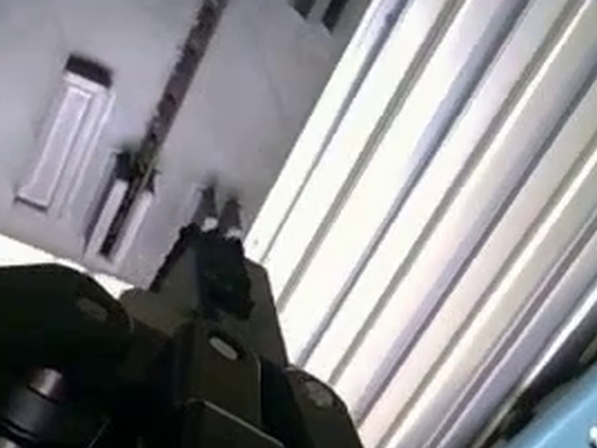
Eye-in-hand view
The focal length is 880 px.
dist the point at (114, 12) to the ram seen at (183, 67): 1.2 inches
d_depth(the point at (348, 373), the ram seen at (183, 67)): 2.8 inches
estimated depth of the point at (237, 206): 13.5 inches
range to the point at (417, 440): 16.4 inches
camera depth of the point at (59, 195): 12.9 inches
nearer to lens (the point at (486, 186) / the point at (114, 12)): the point at (114, 12)
the point at (241, 355) depth from viewpoint: 4.7 inches
Euclidean distance the point at (417, 440) to the point at (59, 195): 8.1 inches
